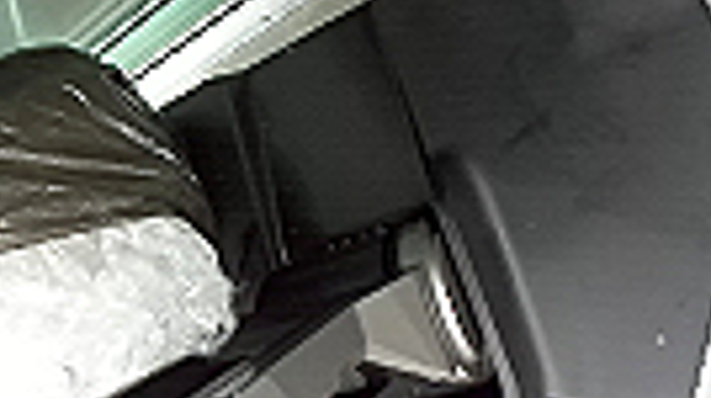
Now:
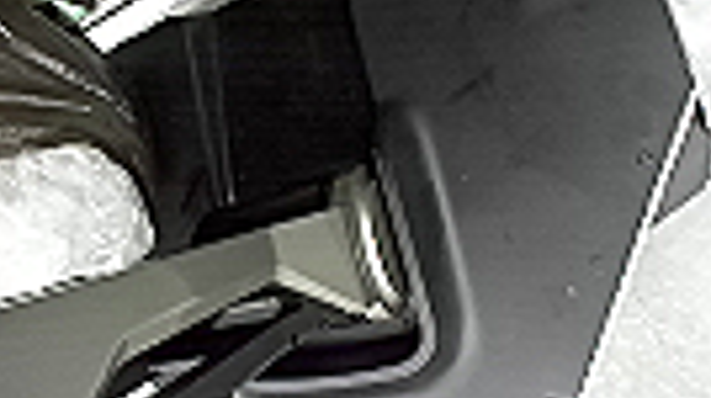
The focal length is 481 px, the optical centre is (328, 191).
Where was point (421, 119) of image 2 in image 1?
[477, 168]
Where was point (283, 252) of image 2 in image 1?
[368, 326]
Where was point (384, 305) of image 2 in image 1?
[465, 367]
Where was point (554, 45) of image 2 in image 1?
[612, 86]
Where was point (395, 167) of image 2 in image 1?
[457, 220]
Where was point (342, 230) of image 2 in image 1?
[417, 293]
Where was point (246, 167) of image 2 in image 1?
[298, 222]
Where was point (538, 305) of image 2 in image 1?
[623, 355]
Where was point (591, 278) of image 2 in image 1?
[680, 326]
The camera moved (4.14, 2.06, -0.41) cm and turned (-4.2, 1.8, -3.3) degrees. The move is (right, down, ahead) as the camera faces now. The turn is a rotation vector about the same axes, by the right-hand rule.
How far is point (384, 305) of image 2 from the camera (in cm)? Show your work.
Match in image 1: (465, 367)
Lens distortion: small
Corrected for the turn = (465, 367) rotated by (4.2, -1.8, 3.3) degrees = (437, 334)
Parallax in x = 437 - 384 = 53 px
Pixels from centre = 437 - 328 = 109 px
Depth = (focal length * move right - pixels from centre * move ahead) / parallax = (481 * 4.14 - 109 * (-0.41)) / 53 = (1991.34 - (-44.69)) / 53 = 2036.03 / 53 = 38.4 cm
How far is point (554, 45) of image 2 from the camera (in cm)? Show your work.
Match in image 1: (612, 86)
Lens distortion: small
Corrected for the turn = (612, 86) rotated by (4.2, -1.8, 3.3) degrees = (603, 67)
Parallax in x = 603 - 554 = 49 px
Pixels from centre = 603 - 328 = 275 px
Depth = (focal length * move right - pixels from centre * move ahead) / parallax = (481 * 4.14 - 275 * (-0.41)) / 49 = (1991.34 - (-112.75)) / 49 = 2104.09 / 49 = 42.9 cm
